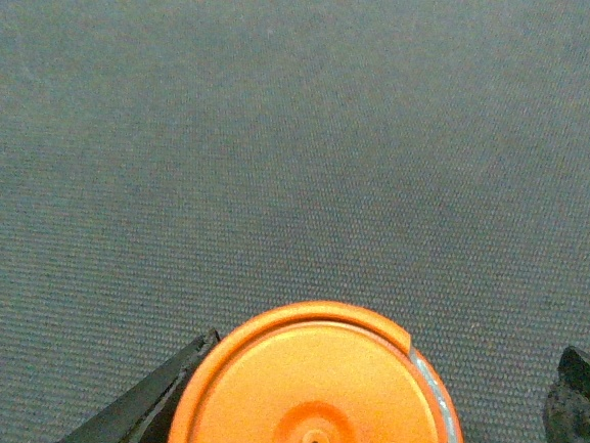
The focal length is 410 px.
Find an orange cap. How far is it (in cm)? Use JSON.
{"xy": [317, 398], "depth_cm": 7.0}
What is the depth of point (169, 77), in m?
0.23
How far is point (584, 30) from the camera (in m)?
0.23
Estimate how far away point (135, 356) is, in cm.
15.4
